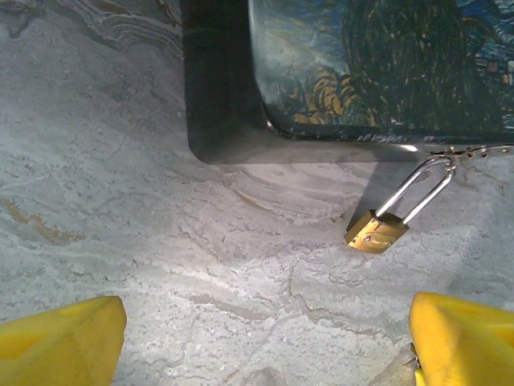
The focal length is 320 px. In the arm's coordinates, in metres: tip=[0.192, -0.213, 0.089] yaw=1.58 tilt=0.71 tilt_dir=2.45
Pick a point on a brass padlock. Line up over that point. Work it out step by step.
Brass padlock: pixel (377, 231)
Where the gripper would land: (191, 270)
Gap right in the image ≈ 0.104 m
Gap up in the image ≈ 0.017 m
Image right, in the arm's axes = (cos(yaw), sin(yaw)) = (cos(1.58), sin(1.58)) = (-0.009, 1.000)
Image up, in the arm's axes = (-sin(yaw), cos(yaw)) = (-1.000, -0.009)
Move = gap right × image right + gap up × image up = 0.104 × (-0.009, 1.000) + 0.017 × (-1.000, -0.009) = (-0.018, 0.104) m
New position = tip + move = (0.192, -0.213) + (-0.018, 0.104) = (0.174, -0.109) m
Length of the move = √((-0.018)² + 0.104²) = 0.106 m
Lined up before the move (within 0.02 m)? 0.106 ≥ 0.02, so no
